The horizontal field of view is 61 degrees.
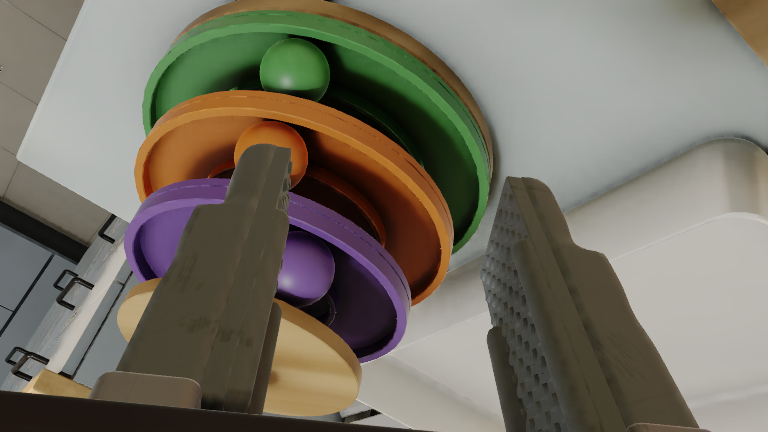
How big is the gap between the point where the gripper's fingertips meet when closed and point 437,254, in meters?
0.210

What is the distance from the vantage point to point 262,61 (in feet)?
1.013

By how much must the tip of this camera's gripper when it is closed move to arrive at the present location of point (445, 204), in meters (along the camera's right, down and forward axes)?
(0.030, -0.005, 0.177)

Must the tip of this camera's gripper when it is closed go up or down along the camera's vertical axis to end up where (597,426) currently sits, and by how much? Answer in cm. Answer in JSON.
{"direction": "down", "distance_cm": 2.9}

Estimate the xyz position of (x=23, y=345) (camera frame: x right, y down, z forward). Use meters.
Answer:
(-1.118, 0.402, 2.008)

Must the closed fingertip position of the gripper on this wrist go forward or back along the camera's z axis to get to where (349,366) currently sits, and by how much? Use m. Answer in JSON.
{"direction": "forward", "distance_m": 0.135}

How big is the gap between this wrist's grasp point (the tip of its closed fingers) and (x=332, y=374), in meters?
0.164

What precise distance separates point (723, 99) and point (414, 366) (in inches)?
14.74

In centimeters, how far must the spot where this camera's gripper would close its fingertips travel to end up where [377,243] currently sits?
14.4

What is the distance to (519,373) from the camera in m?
0.121

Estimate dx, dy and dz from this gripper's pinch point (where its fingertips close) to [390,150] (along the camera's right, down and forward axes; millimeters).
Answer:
(1, -30, 149)

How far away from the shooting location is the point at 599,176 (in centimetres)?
37.1

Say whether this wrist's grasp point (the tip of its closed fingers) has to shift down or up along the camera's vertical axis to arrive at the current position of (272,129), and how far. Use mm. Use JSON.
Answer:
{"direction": "up", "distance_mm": 38}

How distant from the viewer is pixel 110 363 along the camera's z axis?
0.876 m

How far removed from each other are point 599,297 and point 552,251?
0.015m

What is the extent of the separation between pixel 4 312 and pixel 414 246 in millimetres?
2060

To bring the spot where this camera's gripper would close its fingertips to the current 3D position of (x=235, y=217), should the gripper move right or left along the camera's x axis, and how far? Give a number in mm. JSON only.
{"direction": "left", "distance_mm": 28}

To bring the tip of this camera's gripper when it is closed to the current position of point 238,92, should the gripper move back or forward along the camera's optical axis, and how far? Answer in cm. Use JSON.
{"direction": "forward", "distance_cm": 14.8}

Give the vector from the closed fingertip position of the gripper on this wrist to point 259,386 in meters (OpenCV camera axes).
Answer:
(-0.023, 0.030, -0.041)

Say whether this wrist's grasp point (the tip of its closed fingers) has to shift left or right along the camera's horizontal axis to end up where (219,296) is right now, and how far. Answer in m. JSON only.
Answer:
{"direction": "left", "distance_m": 0.026}
